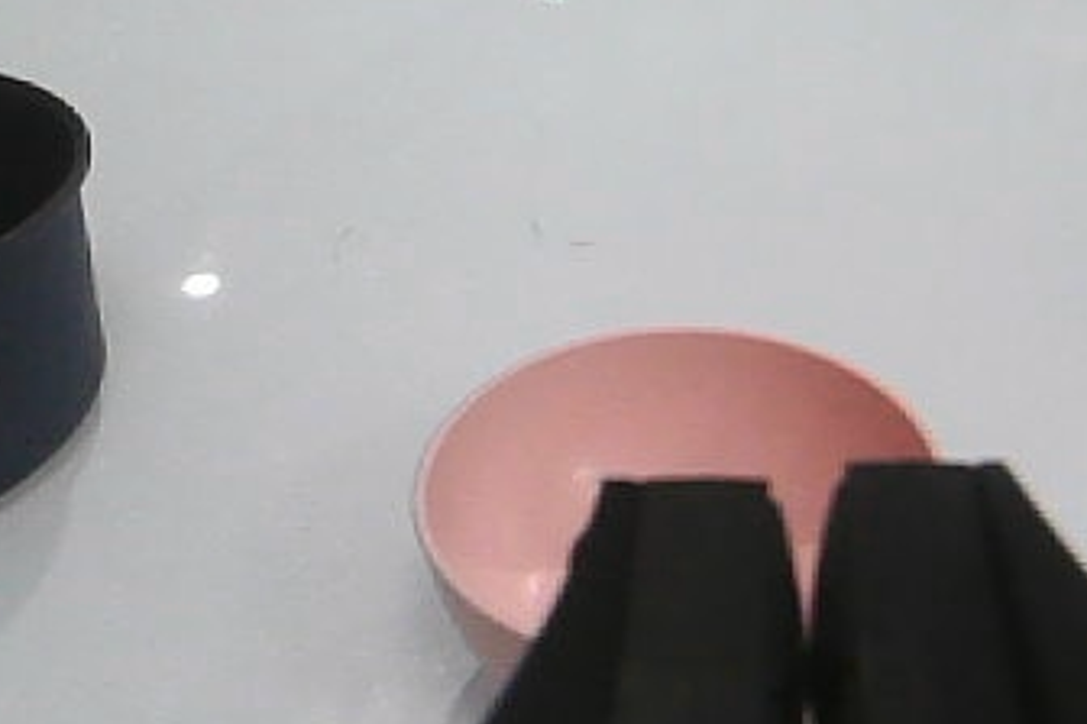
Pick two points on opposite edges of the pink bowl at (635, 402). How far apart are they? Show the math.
Real size ≈ 13.0 cm
Opposite edges: (423, 535), (905, 408)
Size in the image = √((905 - 423)² + (535 - 408)²) = 498 px
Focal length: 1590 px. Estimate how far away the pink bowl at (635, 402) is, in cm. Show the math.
Depth = focal length × real size / size in the image = 1590 × 13.0 / 498 = 41.5 cm
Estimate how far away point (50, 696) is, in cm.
40.4
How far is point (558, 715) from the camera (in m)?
0.085
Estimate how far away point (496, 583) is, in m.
0.418
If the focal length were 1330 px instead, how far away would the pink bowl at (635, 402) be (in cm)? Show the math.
Depth = focal length × real size / size in the image = 1330 × 13.0 / 498 = 34.7 cm
